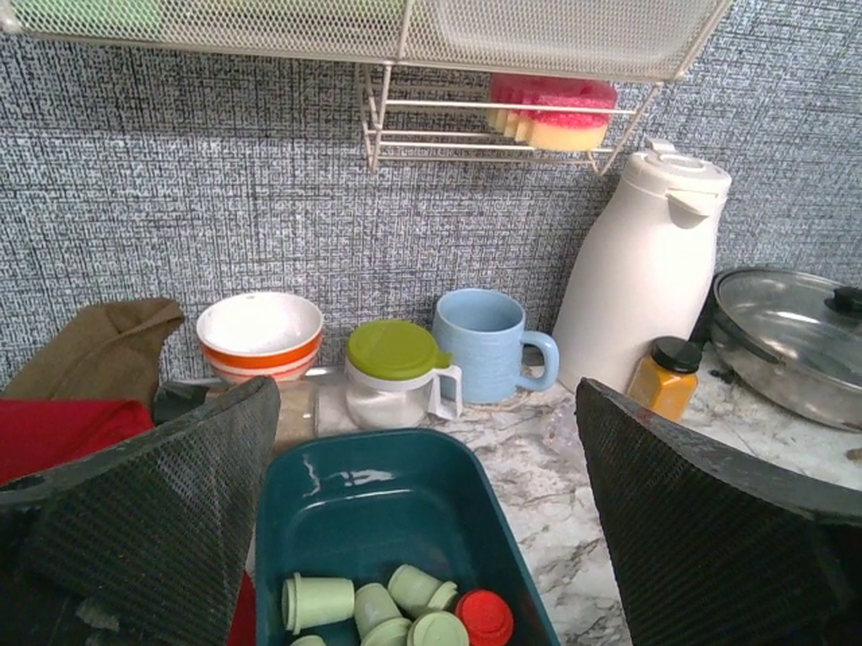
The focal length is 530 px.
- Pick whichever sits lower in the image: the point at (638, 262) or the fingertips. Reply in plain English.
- The fingertips are lower in the image.
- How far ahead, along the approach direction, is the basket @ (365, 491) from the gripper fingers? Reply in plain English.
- In the gripper's forward direction, the gap from the tips to the basket @ (365, 491) measures 8.9 centimeters.
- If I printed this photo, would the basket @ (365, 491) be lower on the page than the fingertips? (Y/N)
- Y.
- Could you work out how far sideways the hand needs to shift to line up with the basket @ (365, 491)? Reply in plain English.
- The left/right displacement of the basket @ (365, 491) relative to the tool tip is 4.7 centimeters left.
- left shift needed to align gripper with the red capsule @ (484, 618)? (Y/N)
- N
